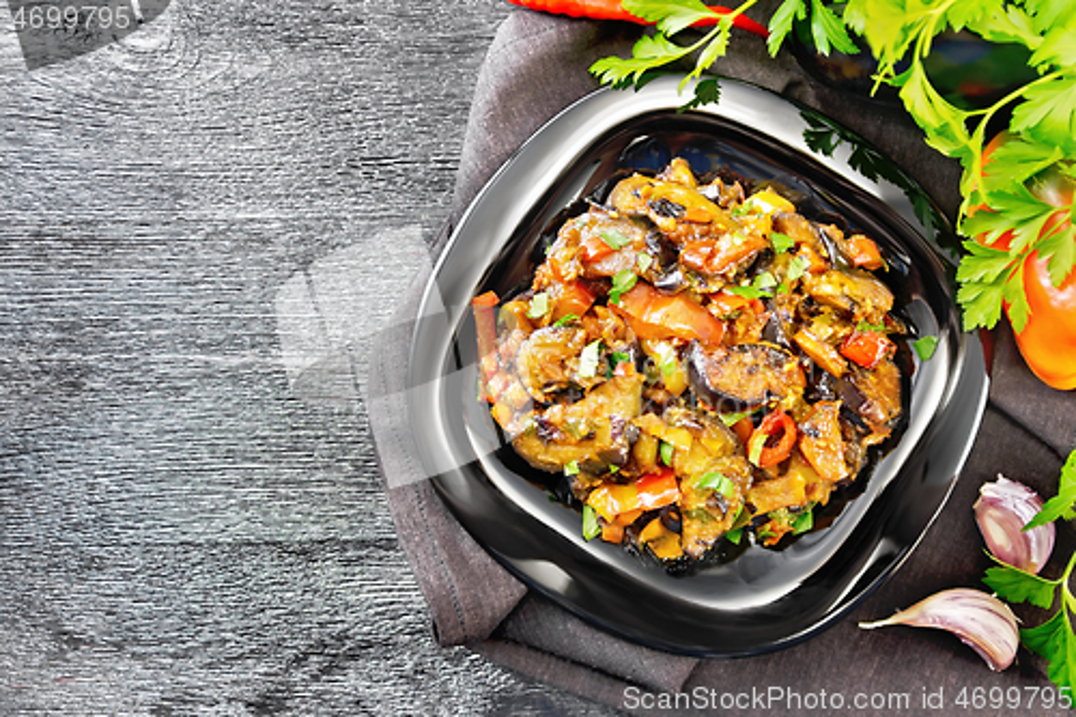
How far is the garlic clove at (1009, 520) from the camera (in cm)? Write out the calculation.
Opposite edges: (972, 505), (1054, 542)
Actual size: about 2.9 cm
Apparent size = sqrt((1054 - 972)^2 + (542 - 505)^2) = 90 px
Focal length: about 1740 px
Distance = focal length * actual size / apparent size = 1740 * 2.9 / 90 = 56.1 cm
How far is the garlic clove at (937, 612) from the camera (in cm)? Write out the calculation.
Opposite edges: (861, 622), (1007, 667)
Actual size: about 5.1 cm
Apparent size = sqrt((1007 - 861)^2 + (667 - 622)^2) = 153 px
Distance = focal length * actual size / apparent size = 1740 * 5.1 / 153 = 58.0 cm
